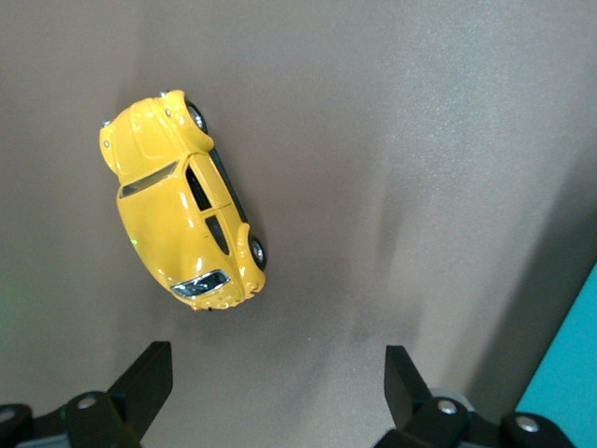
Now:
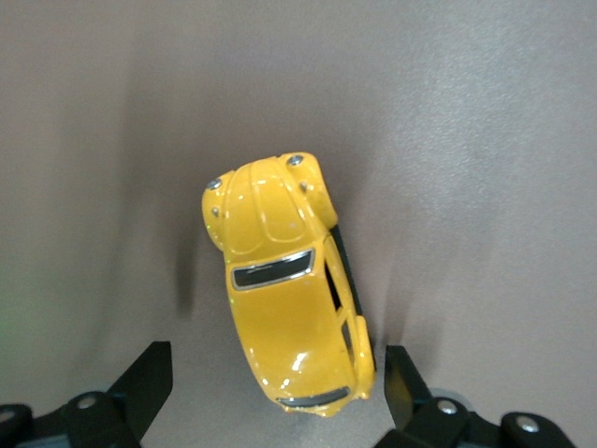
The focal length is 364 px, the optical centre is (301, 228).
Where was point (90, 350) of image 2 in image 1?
[45, 287]
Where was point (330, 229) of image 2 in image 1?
[207, 151]
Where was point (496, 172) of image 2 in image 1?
[335, 82]
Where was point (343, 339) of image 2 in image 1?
[208, 228]
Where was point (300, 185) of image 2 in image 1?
[166, 112]
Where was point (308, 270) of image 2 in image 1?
[172, 174]
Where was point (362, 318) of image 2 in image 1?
[247, 225]
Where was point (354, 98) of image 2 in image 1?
[211, 38]
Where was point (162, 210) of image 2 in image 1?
[81, 158]
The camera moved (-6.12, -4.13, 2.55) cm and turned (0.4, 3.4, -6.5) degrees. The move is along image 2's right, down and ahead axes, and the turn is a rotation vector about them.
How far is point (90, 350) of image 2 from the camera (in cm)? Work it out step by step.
Same point in image 1: (45, 287)
Lens distortion: small
With the camera's turn undone = (45, 287) rotated by (-0.4, -3.4, 6.5) degrees = (6, 260)
Disparity in y = 260 − 350 = -90 px
Pixels from centre = 260 − 228 = 32 px
Depth = (focal length × move down − pixels from centre × move ahead) / disparity = (364 × (-4.13) − 32 × 2.55) / (-90) = (-1503.32 − 81.6) / (-90) = -1584.92 / (-90) = 17.6 cm
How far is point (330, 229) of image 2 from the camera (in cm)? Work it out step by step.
Same point in image 1: (207, 151)
Lens distortion: small
With the camera's turn undone = (207, 151) rotated by (-0.4, -3.4, 6.5) degrees = (193, 141)
Disparity in x = 193 − 330 = -137 px
Pixels from centre = 193 − 301 = -108 px
Depth = (focal length × move right − pixels from centre × move ahead) / disparity = (364 × (-6.12) − (-108) × 2.55) / (-137) = (-2227.68 − (-275.4)) / (-137) = -1952.28 / (-137) = 14.3 cm
